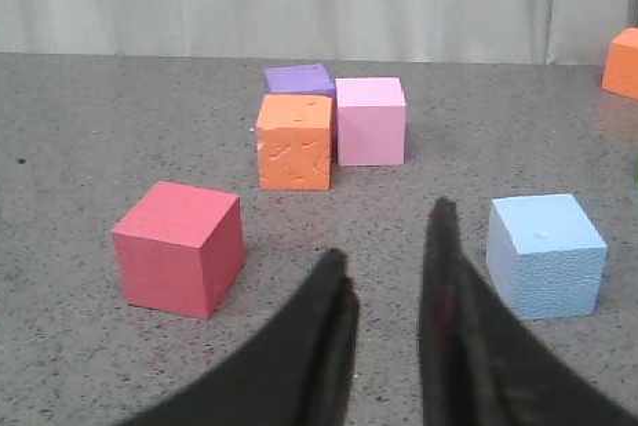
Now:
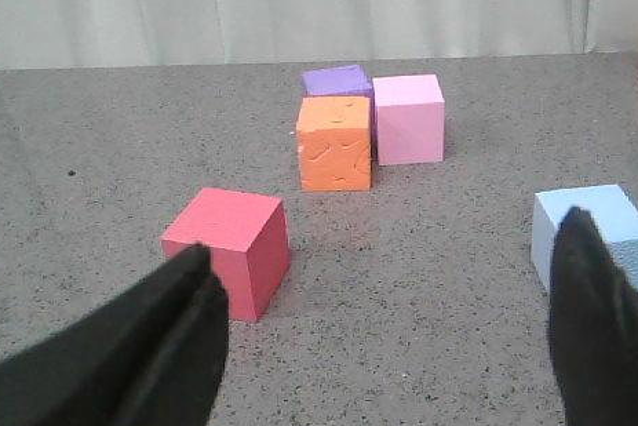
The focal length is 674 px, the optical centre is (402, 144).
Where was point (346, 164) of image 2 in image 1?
[306, 164]
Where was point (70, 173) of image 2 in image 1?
[20, 160]
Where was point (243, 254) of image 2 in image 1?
[196, 250]
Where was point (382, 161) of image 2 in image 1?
[342, 162]
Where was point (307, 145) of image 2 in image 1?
[267, 143]
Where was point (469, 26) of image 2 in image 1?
[434, 32]
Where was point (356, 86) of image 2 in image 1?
[318, 85]
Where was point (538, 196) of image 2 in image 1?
[494, 202]
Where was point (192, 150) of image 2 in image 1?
[148, 143]
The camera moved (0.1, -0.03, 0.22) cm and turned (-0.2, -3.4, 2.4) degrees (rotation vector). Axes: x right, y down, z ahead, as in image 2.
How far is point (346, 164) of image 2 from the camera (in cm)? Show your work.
Match in image 1: (306, 164)
Lens distortion: small
Without the rotation = (306, 164) rotated by (0.2, 3.4, -2.4) degrees = (347, 165)
Shift in x = 347 − 346 = 1 px, too small to triangulate
Estimated depth ≈ 57.0 cm
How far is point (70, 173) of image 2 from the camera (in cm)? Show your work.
Match in image 1: (20, 160)
Lens distortion: small
Without the rotation = (20, 160) rotated by (0.2, 3.4, -2.4) degrees = (72, 172)
Shift in x = 72 − 70 = 2 px, too small to triangulate
Estimated depth ≈ 62.5 cm
